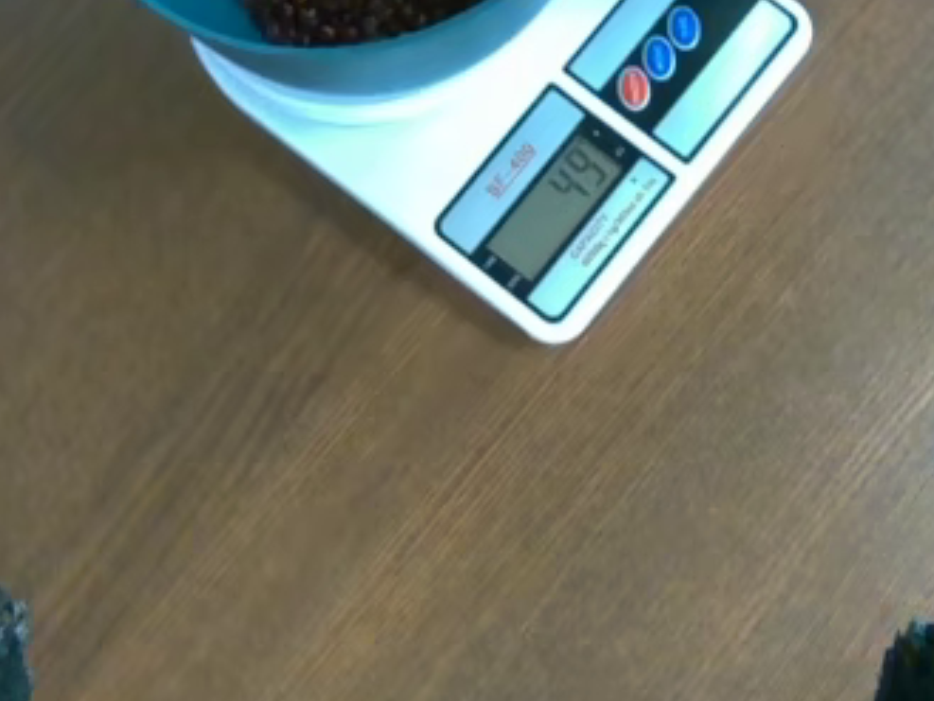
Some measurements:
the display side-to-side offset from the jaws: 0.040 metres right
gripper advance needed to reach the display: 0.244 metres
